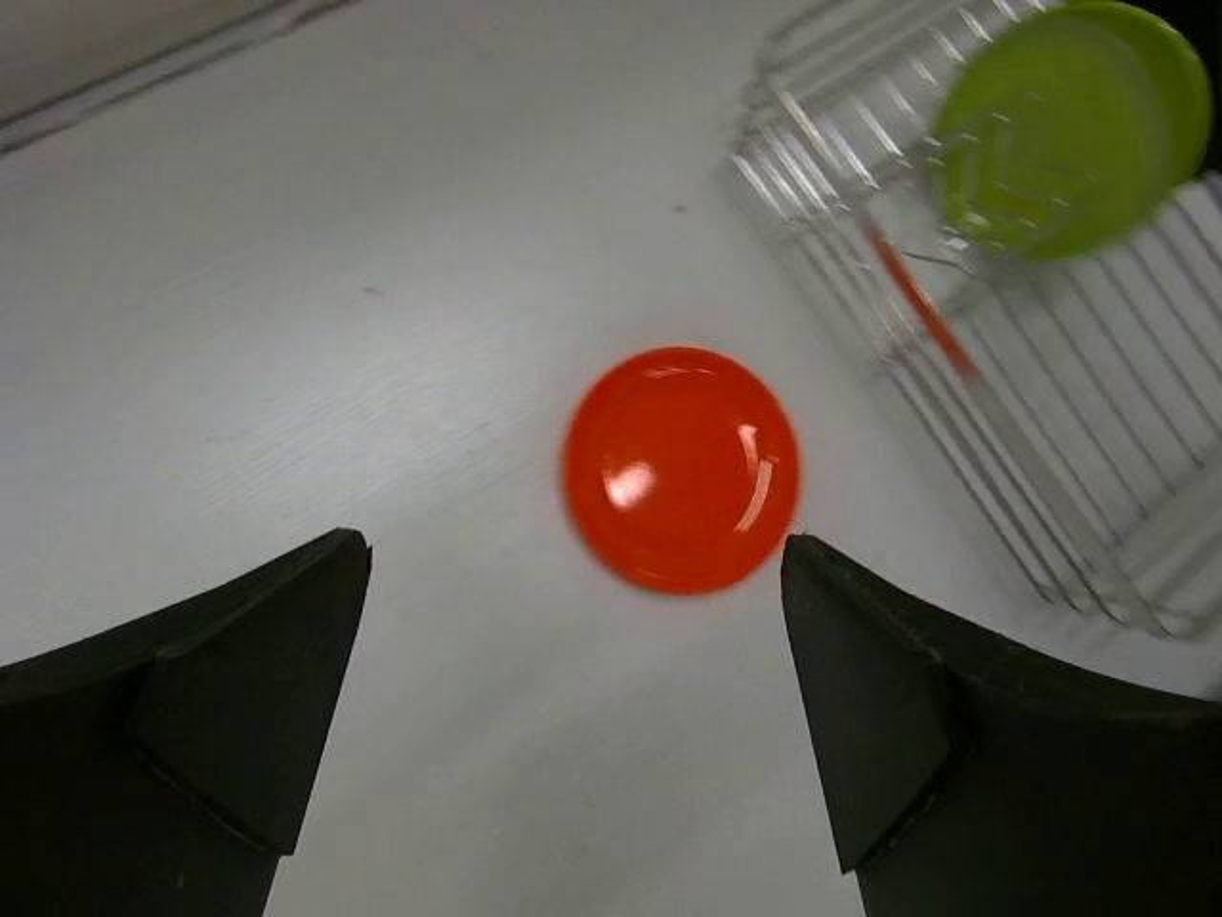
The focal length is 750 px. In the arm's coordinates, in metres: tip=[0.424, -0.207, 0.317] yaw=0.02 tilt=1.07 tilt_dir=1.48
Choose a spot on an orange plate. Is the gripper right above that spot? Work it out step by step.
Orange plate: at (680, 449)
Going straight down, the gripper lands at: (483, 582)
Gap right in the image ≈ 0.119 m
Gap up in the image ≈ 0.083 m
Image right, in the arm's axes = (cos(yaw), sin(yaw)) = (cos(0.02), sin(0.02)) = (1.000, 0.020)
Image up, in the arm's axes = (-sin(yaw), cos(yaw)) = (-0.020, 1.000)
Move = gap right · image right + gap up · image up = 0.119 · (1.000, 0.020) + 0.083 · (-0.020, 1.000) = (0.117, 0.085) m
New position = tip + move = (0.424, -0.207) + (0.117, 0.085) = (0.541, -0.122) m
Length of the move = √(0.117² + 0.085²) = 0.145 m
Lined up (within 0.02 m)? 0.145 ≥ 0.02, so no
